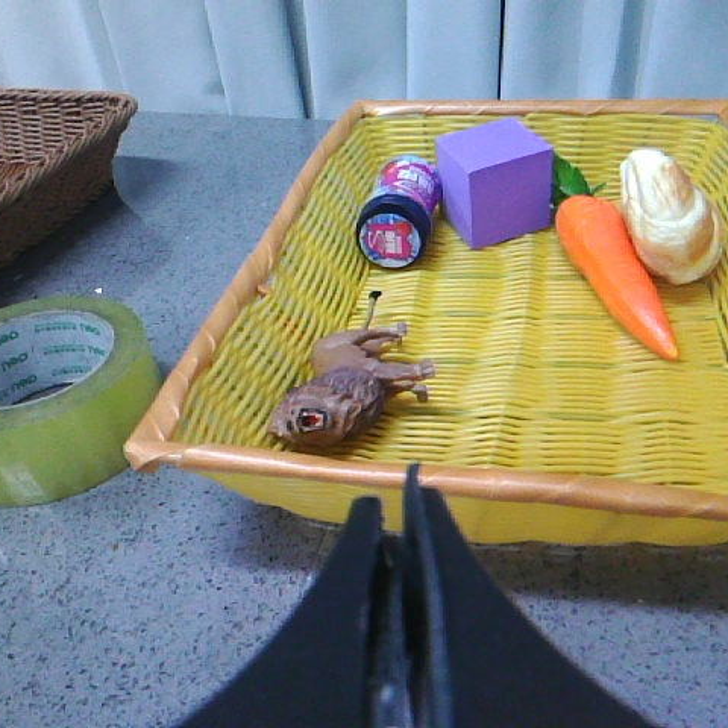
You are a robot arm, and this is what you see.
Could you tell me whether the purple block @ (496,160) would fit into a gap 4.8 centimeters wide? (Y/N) N.
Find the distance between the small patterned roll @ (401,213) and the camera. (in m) 0.47
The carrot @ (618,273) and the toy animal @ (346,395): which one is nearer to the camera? toy animal
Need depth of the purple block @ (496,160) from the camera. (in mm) 477
